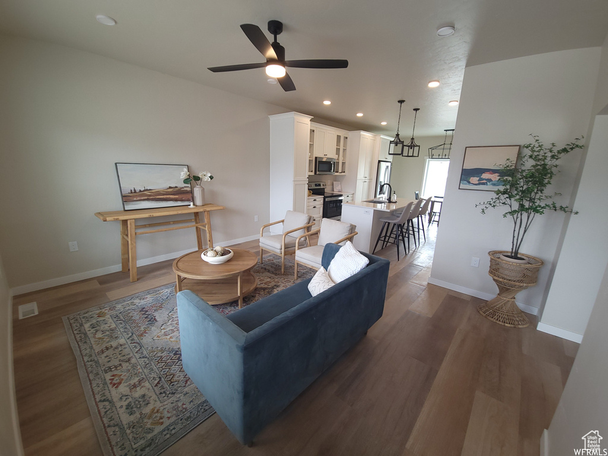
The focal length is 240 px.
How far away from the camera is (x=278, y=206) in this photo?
496 cm

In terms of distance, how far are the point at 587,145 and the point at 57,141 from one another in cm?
514

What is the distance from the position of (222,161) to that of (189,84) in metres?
1.15

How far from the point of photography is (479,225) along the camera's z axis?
2.77m

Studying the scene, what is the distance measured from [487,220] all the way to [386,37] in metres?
2.18

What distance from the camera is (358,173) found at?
20.7 ft

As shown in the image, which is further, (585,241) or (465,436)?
(585,241)

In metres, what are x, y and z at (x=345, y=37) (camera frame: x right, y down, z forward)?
(0.37, -1.69, 2.12)

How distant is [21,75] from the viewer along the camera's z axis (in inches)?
92.9

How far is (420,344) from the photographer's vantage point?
2.07m

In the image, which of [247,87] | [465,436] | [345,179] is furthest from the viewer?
[345,179]

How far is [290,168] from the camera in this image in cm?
464

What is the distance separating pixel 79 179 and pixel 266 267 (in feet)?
8.11

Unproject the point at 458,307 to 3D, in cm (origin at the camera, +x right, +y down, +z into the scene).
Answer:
(172, 88, 267)

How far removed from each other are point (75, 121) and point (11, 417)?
2807 millimetres

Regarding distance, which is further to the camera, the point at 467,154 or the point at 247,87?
the point at 247,87

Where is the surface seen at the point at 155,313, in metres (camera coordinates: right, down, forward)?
(-1.47, 0.84, 2.37)

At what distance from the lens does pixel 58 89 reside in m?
2.55

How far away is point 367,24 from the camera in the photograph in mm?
1928

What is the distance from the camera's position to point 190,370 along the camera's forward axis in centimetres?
152

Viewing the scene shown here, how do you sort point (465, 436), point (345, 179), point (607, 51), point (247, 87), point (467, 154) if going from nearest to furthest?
point (465, 436)
point (607, 51)
point (467, 154)
point (247, 87)
point (345, 179)

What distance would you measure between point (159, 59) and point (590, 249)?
184 inches

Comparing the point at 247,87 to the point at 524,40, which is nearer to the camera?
the point at 524,40
